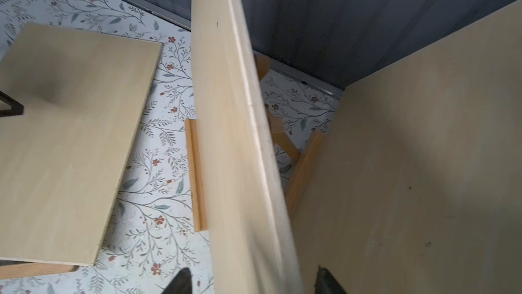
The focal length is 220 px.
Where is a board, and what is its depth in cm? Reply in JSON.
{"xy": [37, 165], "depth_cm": 38.3}
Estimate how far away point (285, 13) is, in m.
0.436
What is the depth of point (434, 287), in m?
0.171
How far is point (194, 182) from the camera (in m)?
0.379
